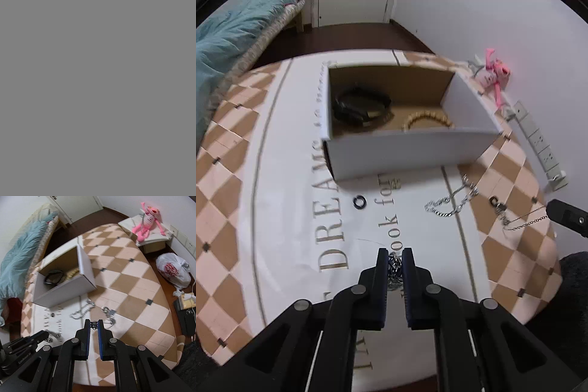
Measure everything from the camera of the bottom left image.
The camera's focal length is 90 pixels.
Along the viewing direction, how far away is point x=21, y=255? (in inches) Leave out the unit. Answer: 19
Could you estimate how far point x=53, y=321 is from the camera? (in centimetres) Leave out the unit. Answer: 25
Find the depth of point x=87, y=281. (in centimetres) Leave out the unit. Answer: 20
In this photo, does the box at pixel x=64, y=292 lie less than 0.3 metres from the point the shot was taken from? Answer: yes
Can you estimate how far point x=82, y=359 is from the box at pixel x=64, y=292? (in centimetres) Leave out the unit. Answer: 18
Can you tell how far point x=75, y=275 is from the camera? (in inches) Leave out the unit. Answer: 11
